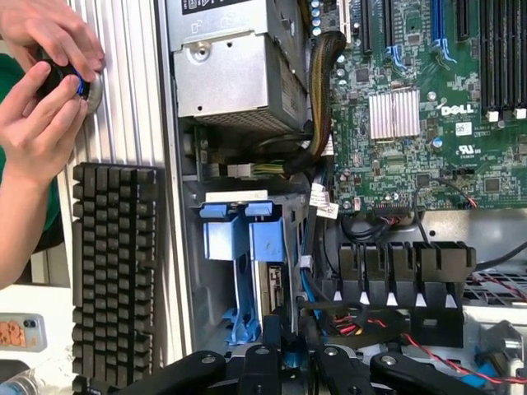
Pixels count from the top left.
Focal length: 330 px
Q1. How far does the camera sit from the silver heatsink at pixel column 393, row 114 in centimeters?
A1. 29.9

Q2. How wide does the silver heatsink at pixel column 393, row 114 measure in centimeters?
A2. 4.2

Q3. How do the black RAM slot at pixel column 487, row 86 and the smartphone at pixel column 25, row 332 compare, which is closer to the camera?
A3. black RAM slot

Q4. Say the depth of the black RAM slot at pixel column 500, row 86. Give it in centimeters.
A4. 27.7

